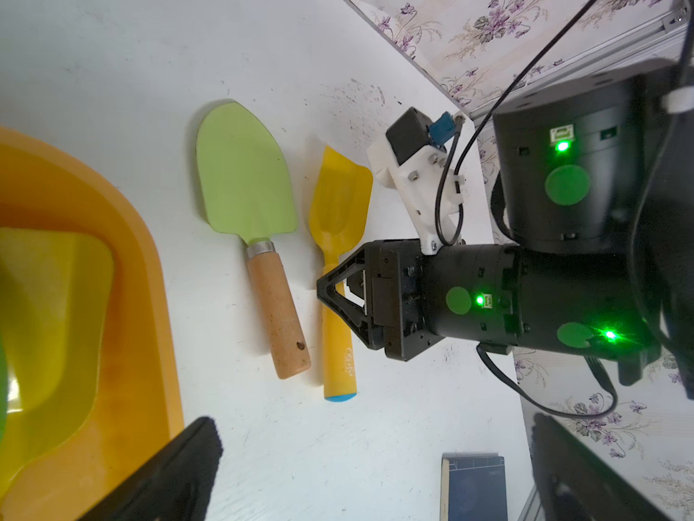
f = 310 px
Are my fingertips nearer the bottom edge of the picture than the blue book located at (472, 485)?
No.
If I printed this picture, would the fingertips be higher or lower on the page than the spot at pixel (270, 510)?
Higher.
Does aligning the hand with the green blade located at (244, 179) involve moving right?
No.
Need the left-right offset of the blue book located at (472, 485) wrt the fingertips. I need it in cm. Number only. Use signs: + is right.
11.7
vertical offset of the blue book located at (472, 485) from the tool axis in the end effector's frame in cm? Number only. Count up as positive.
-34.4
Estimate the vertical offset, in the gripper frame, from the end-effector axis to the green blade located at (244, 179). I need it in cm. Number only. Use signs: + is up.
2.9
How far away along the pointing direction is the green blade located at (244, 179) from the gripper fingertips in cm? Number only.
16.9
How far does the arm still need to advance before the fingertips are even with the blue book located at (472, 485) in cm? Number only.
17.3
